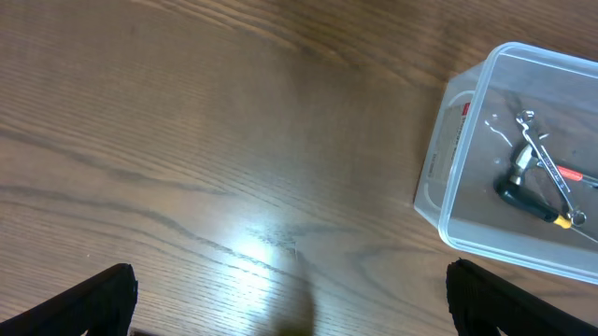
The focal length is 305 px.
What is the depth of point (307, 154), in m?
0.36
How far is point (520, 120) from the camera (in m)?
0.35
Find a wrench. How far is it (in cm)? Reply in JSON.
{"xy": [546, 159], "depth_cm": 35.7}
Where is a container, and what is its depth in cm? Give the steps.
Pixel: (448, 178)
Edge pixels: (501, 260), (553, 51)
Size in the image = √((553 - 501)² + (260 - 51)²) = 215 px
Real size ≈ 18.7 cm
Depth = focal length · real size / size in the image = 305 · 18.7 / 215 = 26.5 cm
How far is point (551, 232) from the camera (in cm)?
36.9
